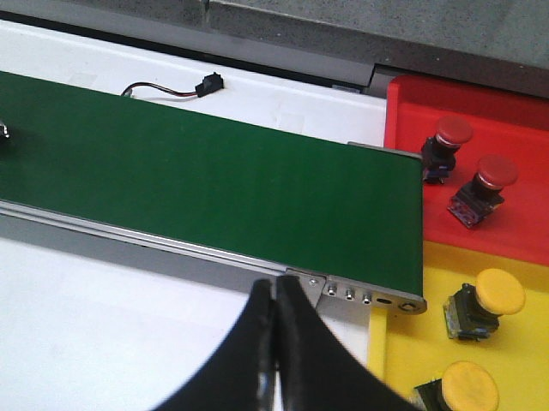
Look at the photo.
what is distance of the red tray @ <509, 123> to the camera Its depth is about 56.1 centimetres.
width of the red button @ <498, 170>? Close to 3.7 centimetres.
